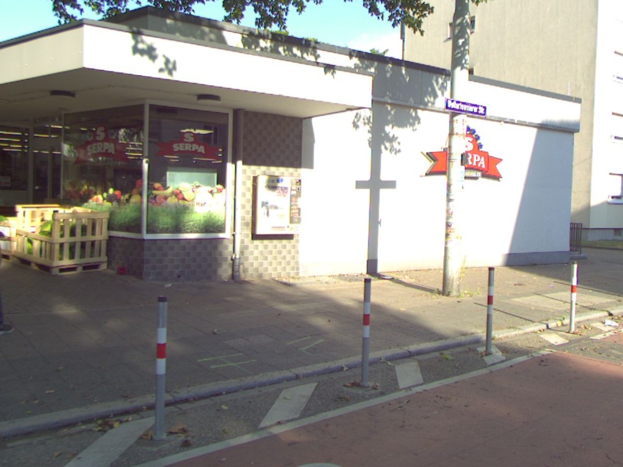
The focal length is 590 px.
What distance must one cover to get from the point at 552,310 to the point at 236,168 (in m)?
5.67

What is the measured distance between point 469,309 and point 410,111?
5.32m

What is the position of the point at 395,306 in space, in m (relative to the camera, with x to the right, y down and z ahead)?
(1.24, 1.04, 8.83)

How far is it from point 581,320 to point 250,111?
633 centimetres

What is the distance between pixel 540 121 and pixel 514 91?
118 centimetres

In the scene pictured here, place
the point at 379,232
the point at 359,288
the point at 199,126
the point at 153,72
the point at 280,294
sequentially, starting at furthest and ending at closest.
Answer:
1. the point at 379,232
2. the point at 199,126
3. the point at 359,288
4. the point at 280,294
5. the point at 153,72

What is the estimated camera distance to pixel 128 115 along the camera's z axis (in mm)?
11867

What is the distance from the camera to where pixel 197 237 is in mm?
10141

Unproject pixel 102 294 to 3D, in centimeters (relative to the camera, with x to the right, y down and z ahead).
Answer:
(-297, 84, 839)

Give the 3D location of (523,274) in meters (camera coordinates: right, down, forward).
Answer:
(4.70, 0.87, 13.11)

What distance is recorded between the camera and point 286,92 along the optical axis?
28.4ft

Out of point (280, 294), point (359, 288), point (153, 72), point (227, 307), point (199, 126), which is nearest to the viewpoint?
point (153, 72)

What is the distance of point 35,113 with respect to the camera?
11.9m

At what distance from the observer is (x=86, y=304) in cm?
791

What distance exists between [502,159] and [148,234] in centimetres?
899

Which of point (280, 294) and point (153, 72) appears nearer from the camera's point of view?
point (153, 72)

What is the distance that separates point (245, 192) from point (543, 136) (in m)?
8.87

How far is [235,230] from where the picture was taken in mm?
10481

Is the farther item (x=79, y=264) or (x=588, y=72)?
(x=588, y=72)

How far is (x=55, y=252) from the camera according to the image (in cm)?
939

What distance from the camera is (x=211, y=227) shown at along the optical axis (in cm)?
1024

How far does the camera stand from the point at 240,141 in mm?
10309

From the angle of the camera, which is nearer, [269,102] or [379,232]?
[269,102]
